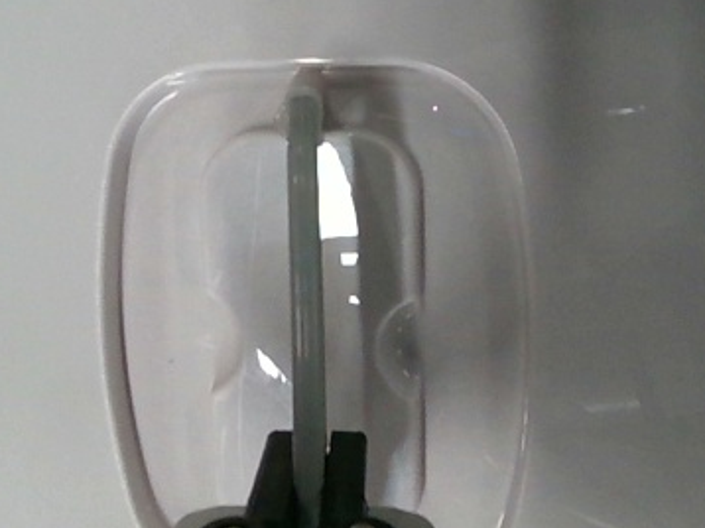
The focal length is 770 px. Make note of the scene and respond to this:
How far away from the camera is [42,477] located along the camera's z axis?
0.292m

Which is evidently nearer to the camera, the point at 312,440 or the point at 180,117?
the point at 312,440

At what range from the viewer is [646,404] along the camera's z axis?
0.749 ft

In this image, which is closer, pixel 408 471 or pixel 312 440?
pixel 312 440

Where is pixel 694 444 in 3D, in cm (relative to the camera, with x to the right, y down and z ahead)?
(10.1, 5.3, 22.9)

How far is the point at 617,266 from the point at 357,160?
3.26 inches

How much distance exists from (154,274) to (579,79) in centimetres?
14.7

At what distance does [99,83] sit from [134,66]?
1.5 cm

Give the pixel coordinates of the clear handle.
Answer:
[308,282]

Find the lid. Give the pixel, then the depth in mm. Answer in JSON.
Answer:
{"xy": [672, 66], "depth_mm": 210}

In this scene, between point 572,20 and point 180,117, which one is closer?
point 572,20

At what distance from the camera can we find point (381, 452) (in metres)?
0.235

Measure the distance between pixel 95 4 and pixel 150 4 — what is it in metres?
0.020

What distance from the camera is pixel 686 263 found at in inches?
8.70

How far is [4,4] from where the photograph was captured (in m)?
0.252

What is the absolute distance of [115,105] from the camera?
0.251 meters

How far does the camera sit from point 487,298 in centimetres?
23.2

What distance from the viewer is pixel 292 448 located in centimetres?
15.8

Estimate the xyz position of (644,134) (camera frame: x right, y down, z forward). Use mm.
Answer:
(84, -37, 216)
